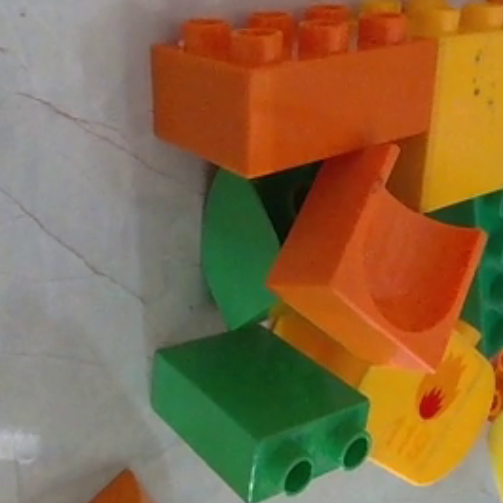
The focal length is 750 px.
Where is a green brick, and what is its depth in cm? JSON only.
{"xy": [260, 412], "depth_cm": 15.1}
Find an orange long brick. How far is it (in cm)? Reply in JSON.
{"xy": [281, 97], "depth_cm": 12.9}
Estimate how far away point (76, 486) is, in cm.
16.9
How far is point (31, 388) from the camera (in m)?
0.15
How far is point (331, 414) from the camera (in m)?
0.15
